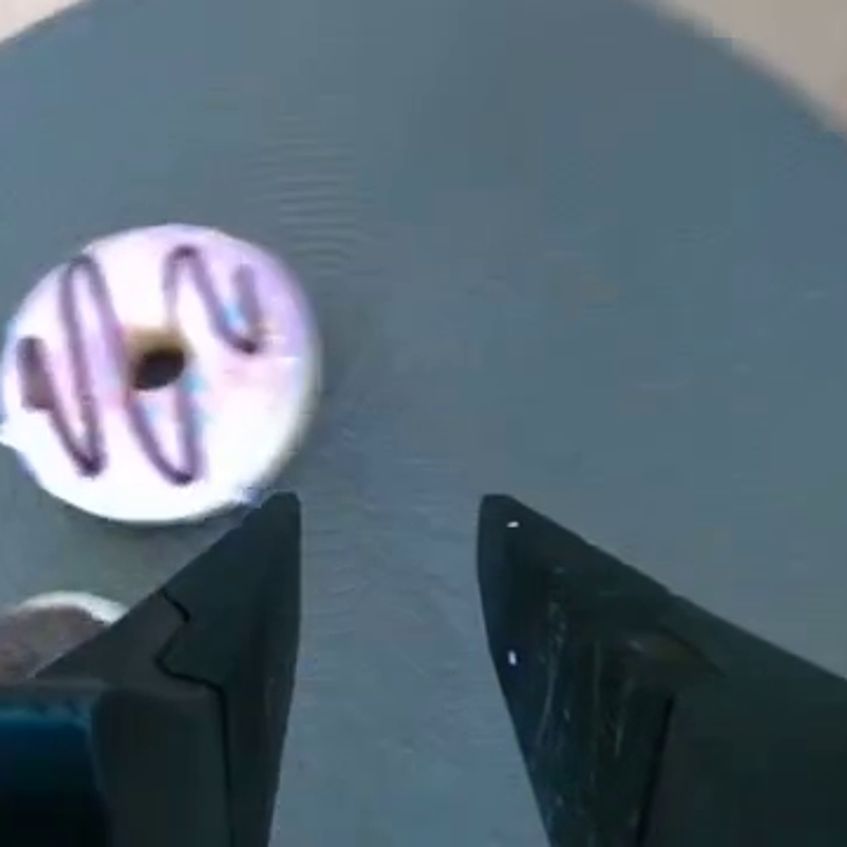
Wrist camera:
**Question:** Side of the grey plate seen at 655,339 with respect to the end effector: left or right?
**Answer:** Right for the grey plate seen at 655,339.

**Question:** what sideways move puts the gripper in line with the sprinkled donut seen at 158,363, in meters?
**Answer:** Just about 0.053 m left.

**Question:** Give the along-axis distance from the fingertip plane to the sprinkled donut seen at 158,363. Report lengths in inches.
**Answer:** Roughly 3.8 in.

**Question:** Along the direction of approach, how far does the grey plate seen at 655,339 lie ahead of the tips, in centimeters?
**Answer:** About 11.2 cm along the axis.

